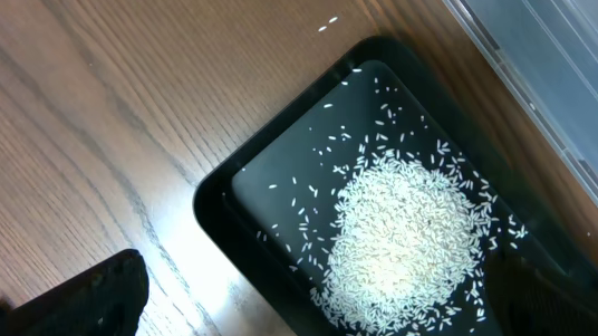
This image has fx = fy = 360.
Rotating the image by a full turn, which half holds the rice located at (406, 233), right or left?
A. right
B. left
A

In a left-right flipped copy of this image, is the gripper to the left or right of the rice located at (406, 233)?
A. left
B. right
B

